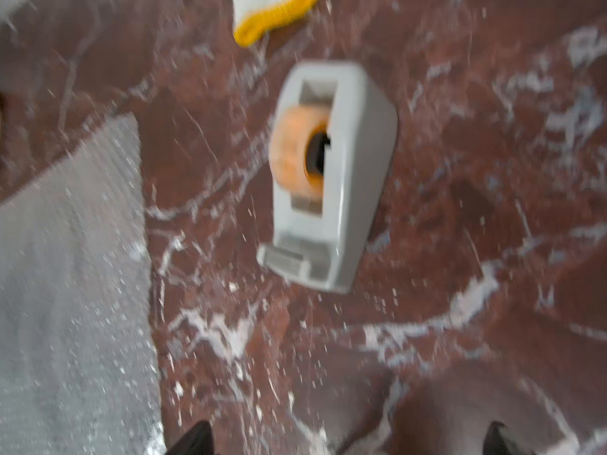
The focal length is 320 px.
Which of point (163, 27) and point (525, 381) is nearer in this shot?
point (525, 381)

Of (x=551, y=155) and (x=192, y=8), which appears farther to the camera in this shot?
(x=192, y=8)

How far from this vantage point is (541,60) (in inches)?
6.44

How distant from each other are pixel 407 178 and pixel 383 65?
74 mm

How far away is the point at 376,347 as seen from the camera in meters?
0.19

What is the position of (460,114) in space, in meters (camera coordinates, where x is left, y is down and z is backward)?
(-0.092, -0.062, -0.183)

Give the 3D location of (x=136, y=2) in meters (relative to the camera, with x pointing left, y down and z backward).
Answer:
(0.168, -0.214, -0.373)

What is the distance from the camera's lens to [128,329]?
314 millimetres

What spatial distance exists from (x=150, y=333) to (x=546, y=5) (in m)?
0.36

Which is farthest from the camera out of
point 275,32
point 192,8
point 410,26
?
point 192,8

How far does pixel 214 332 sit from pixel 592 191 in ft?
0.85

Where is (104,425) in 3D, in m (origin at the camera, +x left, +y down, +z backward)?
(0.181, 0.173, -0.315)

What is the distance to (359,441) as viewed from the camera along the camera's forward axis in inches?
7.37

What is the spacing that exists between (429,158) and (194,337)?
0.720 ft

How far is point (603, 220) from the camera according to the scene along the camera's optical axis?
139 mm

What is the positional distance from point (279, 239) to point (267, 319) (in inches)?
2.50

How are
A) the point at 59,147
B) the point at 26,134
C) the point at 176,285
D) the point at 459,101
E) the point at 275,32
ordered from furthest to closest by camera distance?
the point at 26,134
the point at 59,147
the point at 176,285
the point at 275,32
the point at 459,101

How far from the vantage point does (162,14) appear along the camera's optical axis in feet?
1.14

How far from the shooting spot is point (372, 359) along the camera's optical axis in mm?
190

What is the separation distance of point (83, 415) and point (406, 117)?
0.39 meters

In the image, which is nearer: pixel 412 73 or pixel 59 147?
pixel 412 73

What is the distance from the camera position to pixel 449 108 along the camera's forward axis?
18.6 centimetres

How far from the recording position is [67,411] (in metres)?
0.35
